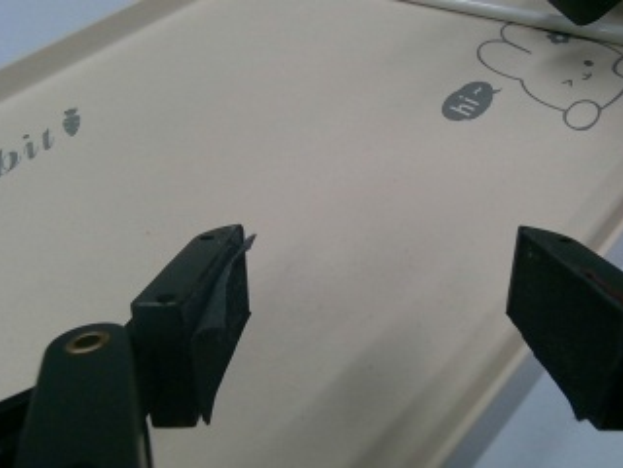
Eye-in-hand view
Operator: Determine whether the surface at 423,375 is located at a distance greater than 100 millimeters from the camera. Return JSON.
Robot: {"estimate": true}
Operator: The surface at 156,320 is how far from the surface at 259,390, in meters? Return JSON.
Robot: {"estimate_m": 0.076}
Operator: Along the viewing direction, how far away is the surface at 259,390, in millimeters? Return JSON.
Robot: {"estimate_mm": 136}
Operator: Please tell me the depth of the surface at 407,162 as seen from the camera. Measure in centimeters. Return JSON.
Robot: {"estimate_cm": 17.9}
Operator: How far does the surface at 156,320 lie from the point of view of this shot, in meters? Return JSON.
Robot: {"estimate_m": 0.069}
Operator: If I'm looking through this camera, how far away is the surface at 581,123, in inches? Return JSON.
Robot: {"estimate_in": 7.1}
